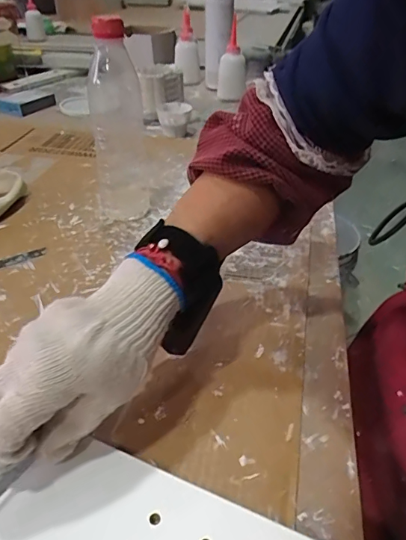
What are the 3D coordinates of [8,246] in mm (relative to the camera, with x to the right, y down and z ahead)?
(-223, -27, 527)

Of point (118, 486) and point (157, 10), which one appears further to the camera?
point (157, 10)

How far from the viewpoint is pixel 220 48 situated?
1.036 meters

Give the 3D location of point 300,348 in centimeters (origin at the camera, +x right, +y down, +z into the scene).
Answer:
(8.3, 6.7, 39.3)

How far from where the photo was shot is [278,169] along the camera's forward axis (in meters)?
0.322

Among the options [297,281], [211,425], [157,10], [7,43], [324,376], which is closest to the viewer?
[211,425]

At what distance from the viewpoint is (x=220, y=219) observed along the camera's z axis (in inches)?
12.58

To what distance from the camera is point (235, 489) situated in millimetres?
293

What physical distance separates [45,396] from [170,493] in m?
0.097

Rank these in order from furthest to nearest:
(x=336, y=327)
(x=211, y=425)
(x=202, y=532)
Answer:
(x=336, y=327)
(x=211, y=425)
(x=202, y=532)

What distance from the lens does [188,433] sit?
0.325 m

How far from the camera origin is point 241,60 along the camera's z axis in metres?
1.013

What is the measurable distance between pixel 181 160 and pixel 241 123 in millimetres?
400

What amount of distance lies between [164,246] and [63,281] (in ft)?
0.668

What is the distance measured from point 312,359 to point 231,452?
11.4cm

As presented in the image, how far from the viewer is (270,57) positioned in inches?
42.12

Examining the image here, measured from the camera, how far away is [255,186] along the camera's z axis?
1.066 ft

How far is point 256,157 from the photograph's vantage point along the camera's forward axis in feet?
1.055

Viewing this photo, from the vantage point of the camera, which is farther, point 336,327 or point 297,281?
point 297,281

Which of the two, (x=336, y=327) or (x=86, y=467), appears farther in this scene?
(x=336, y=327)

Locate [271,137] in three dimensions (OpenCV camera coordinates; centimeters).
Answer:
(4.8, -9.4, 32.2)

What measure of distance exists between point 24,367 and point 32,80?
3.375 feet

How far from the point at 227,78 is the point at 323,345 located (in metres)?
0.790
